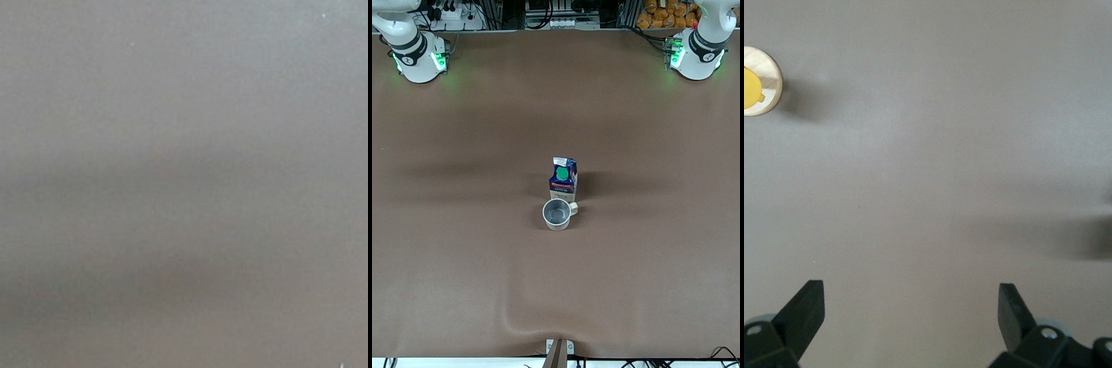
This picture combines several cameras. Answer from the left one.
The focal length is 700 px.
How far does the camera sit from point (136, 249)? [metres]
around 0.635m
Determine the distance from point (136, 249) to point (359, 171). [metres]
around 0.209m
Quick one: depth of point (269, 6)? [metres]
around 0.584m
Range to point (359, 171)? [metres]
around 0.597m
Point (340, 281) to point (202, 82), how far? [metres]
around 0.214m
